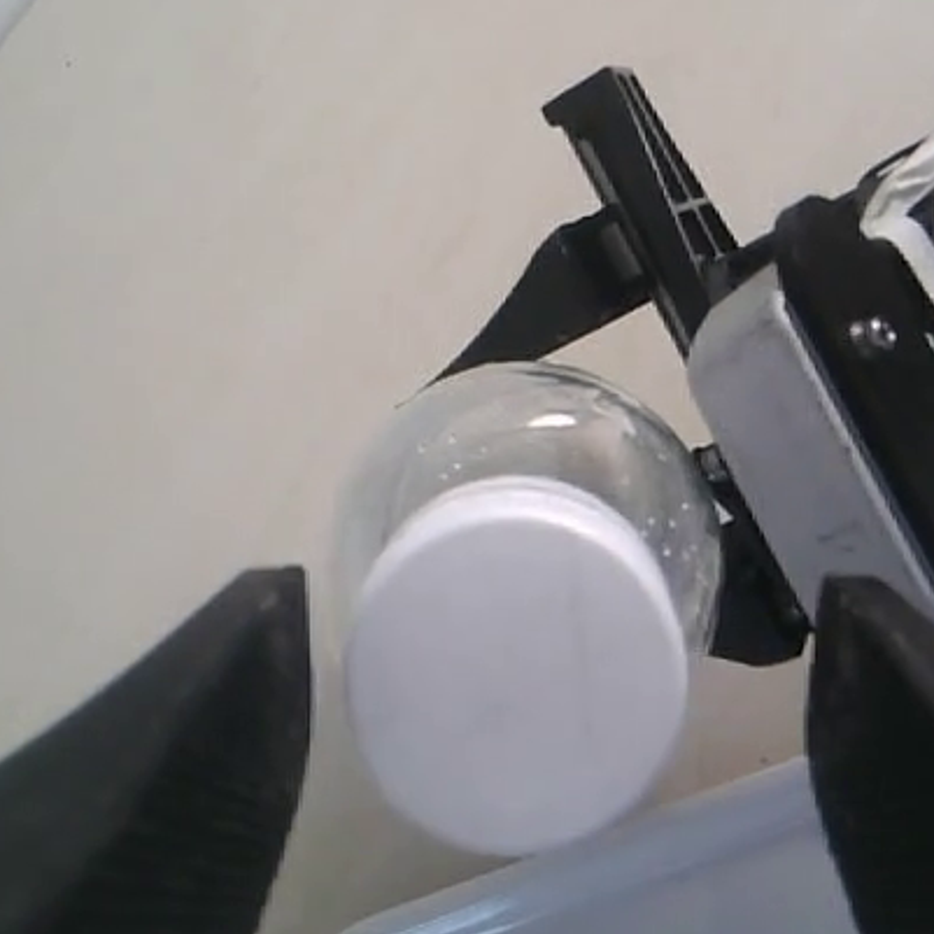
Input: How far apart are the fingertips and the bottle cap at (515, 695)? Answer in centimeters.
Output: approx 1.1 centimeters
